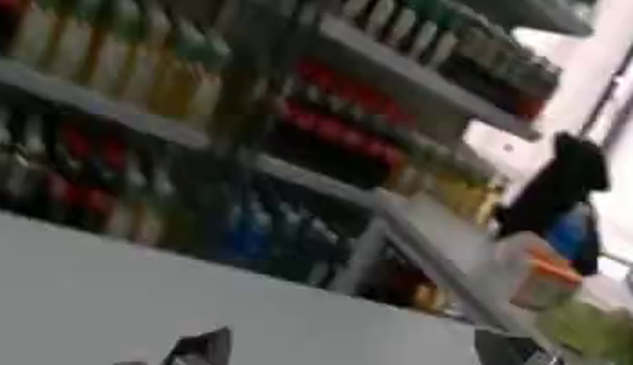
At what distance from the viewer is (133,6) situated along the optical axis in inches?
48.66

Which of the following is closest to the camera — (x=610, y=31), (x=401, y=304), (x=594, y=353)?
(x=594, y=353)

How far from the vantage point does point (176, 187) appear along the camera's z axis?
143.6cm

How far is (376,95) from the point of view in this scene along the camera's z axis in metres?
1.687

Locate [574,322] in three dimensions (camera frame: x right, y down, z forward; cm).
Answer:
(44.0, 23.9, 100.9)

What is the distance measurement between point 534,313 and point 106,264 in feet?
2.740

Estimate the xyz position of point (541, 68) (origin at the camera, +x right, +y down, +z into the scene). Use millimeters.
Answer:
(661, -335, 1756)

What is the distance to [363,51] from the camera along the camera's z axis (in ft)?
4.811

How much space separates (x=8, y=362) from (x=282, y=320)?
26.7cm

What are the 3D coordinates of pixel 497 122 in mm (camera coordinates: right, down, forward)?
(528, -173, 1742)

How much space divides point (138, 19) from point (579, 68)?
6.425 feet

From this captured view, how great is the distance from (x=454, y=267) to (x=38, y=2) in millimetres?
943

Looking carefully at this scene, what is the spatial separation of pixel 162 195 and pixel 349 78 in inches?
24.38

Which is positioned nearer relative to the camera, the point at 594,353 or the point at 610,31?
the point at 594,353

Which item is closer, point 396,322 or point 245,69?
point 396,322

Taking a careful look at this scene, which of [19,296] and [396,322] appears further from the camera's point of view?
[396,322]

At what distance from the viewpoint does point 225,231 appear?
1474mm

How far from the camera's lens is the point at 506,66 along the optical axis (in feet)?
5.611

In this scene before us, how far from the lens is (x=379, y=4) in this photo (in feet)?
4.818

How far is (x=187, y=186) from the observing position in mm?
1411

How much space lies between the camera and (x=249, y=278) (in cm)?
62.9

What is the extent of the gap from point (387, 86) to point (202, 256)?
2.746ft

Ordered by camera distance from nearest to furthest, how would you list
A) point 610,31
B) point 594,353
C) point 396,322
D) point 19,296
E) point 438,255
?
1. point 19,296
2. point 396,322
3. point 594,353
4. point 438,255
5. point 610,31
